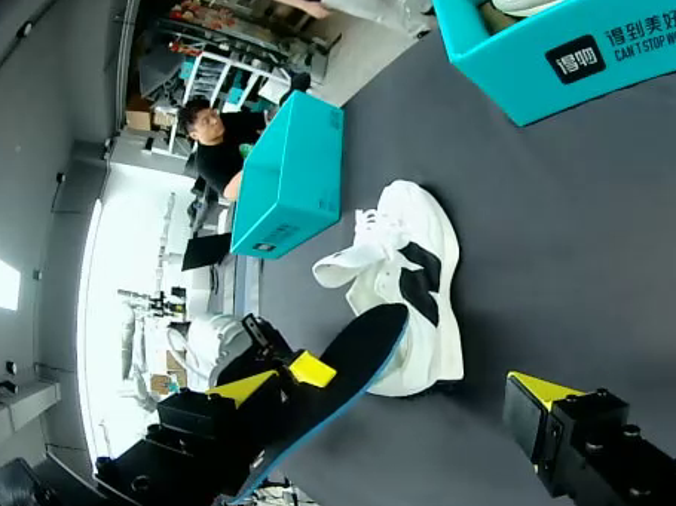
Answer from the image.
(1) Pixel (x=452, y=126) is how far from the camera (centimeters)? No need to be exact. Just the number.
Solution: 41
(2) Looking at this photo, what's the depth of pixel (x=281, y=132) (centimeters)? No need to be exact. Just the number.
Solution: 80
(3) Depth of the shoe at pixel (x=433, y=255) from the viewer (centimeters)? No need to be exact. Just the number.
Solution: 36
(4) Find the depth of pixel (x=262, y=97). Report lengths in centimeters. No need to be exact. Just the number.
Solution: 358
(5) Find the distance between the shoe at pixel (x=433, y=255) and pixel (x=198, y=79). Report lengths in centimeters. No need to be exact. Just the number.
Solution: 377
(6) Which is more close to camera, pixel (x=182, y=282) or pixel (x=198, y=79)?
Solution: pixel (x=198, y=79)
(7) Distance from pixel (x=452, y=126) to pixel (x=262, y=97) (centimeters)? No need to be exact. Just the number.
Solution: 383
